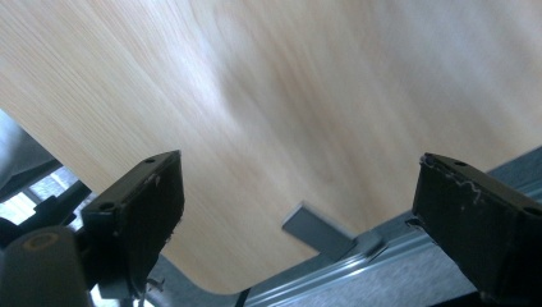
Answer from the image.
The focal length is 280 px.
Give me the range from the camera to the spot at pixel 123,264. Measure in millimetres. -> 63 millimetres
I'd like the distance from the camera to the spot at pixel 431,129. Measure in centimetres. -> 14.3 centimetres
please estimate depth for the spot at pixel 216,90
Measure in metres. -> 0.138 metres
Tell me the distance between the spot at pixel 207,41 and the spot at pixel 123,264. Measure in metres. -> 0.102 metres
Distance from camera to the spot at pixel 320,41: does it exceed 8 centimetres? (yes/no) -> Yes
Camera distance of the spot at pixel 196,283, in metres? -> 0.196 metres
